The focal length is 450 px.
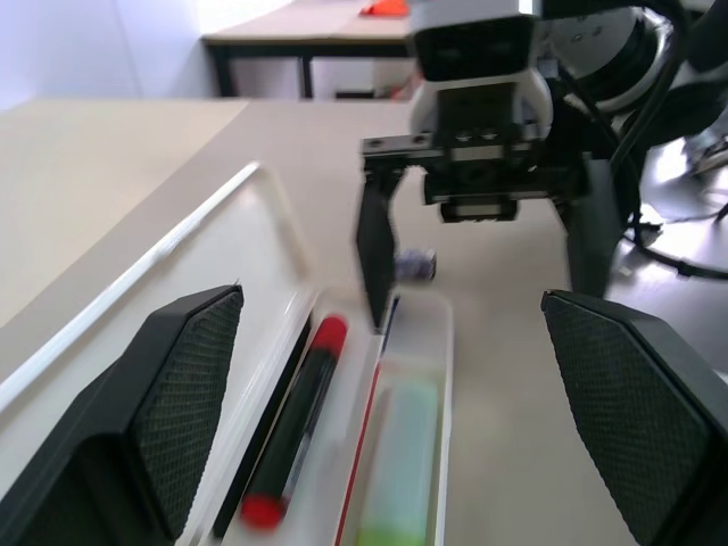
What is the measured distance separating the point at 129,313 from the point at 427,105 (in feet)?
0.45

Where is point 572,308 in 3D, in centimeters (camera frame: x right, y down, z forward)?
(4.2, 0.7, 9.0)

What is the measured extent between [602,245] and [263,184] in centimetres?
15.4

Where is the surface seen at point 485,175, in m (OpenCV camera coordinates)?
(0.054, -0.044, 0.197)

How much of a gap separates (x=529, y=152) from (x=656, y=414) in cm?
13.5

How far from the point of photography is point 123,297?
150 mm

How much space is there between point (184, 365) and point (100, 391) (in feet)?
0.04

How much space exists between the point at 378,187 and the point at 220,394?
14.6 centimetres

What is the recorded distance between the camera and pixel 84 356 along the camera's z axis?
0.447 ft

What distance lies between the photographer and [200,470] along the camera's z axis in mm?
78

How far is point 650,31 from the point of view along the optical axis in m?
0.26

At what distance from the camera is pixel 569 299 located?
9.3 cm

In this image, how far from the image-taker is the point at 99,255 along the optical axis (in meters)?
0.36

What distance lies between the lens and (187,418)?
71 mm

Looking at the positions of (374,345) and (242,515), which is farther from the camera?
(374,345)

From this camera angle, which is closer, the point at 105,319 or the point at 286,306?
the point at 105,319

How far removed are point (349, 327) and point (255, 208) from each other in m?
0.10

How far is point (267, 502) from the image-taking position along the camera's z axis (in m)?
0.17

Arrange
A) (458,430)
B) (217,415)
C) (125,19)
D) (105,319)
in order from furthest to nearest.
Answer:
(125,19) → (458,430) → (105,319) → (217,415)

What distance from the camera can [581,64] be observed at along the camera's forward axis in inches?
10.43

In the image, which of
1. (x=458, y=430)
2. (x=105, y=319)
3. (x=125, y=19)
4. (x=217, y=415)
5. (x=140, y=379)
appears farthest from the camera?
(x=125, y=19)

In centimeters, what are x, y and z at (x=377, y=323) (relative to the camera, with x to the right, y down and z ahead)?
(0.7, 2.4, 22.3)
